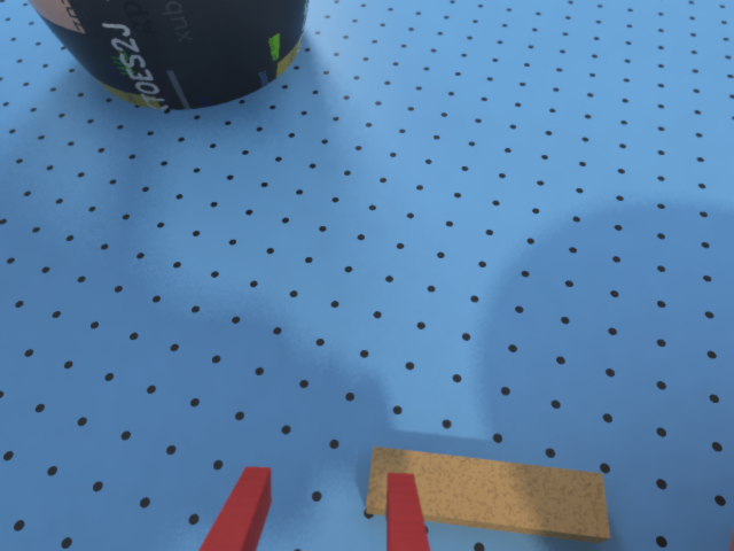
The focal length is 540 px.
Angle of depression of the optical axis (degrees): 56
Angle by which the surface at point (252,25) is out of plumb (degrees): 10
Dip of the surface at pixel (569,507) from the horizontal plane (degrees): 0
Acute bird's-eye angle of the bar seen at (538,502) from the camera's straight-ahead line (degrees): 81
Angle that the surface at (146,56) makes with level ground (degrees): 80
